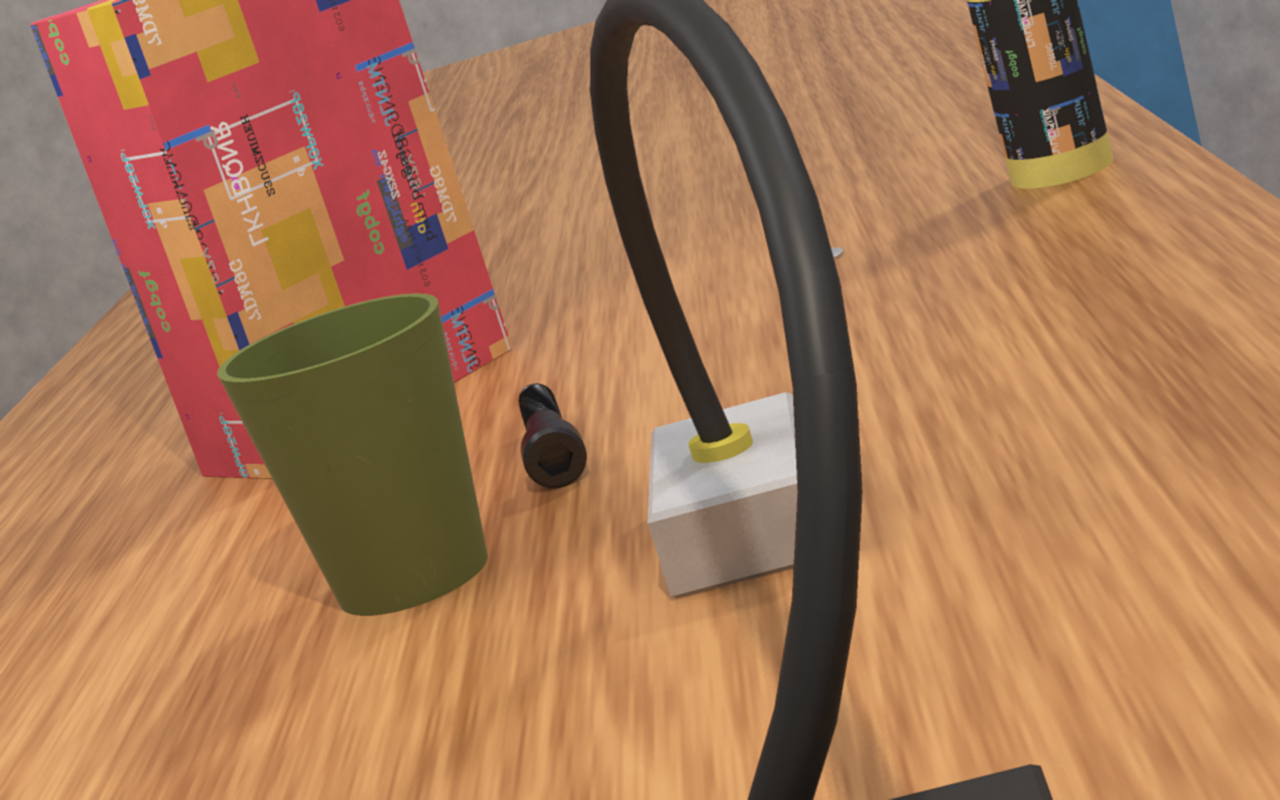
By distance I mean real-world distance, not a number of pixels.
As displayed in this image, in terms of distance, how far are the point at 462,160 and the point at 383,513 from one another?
94.0 cm

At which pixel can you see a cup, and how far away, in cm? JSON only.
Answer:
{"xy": [367, 449], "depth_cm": 67.8}

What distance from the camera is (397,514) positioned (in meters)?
0.689

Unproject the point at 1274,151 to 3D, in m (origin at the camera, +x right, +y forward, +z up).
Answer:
(1.175, 3.727, 0.460)

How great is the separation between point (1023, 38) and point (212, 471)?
0.436m

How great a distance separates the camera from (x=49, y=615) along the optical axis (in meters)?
0.812

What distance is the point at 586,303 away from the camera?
1.041 m

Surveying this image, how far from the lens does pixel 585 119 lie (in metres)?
1.612

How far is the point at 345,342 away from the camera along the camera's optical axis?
0.740 m

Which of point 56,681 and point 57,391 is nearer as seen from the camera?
point 56,681

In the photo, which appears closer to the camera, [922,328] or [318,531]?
[318,531]

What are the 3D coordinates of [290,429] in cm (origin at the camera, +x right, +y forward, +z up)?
(-11.7, 67.6, -1.0)

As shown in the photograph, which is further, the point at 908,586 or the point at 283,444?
the point at 283,444

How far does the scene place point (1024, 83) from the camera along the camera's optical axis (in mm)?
977

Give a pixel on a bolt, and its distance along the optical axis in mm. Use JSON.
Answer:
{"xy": [549, 440], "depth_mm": 770}

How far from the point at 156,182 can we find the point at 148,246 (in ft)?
0.120

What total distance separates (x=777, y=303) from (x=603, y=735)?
40.2cm

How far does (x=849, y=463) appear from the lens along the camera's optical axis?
0.336 m

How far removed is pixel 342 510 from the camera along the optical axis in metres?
0.687
